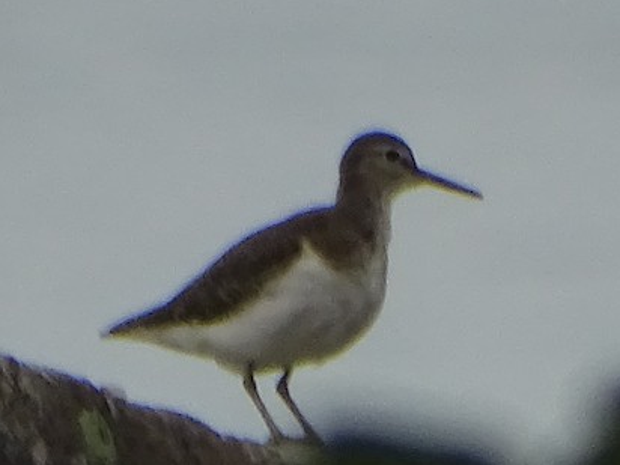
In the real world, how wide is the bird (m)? 0.07
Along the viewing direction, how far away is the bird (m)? 1.84
